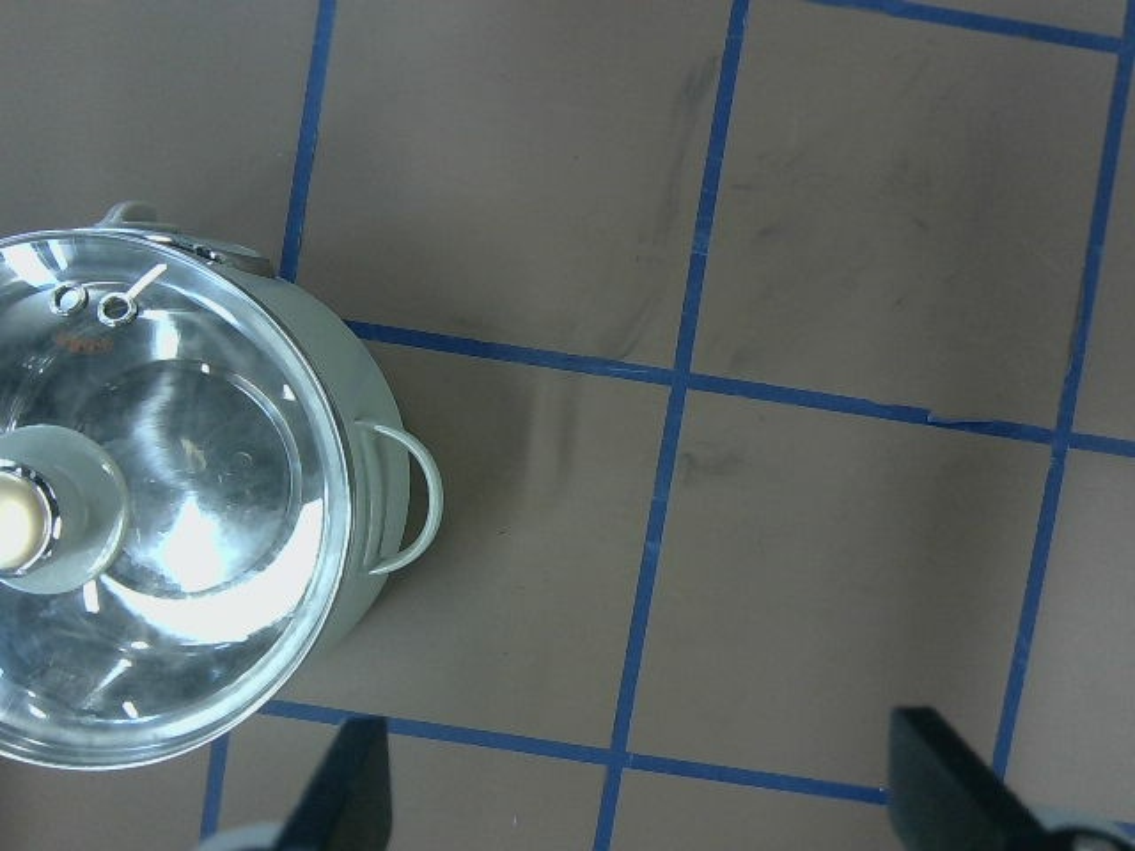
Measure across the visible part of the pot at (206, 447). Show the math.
Real span ≈ 23.3 cm
Opposite edges: (221, 243), (221, 734)
Span in the image = 734 - 243 = 491 px
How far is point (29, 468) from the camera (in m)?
0.311
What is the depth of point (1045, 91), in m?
0.489
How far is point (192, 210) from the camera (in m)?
0.490
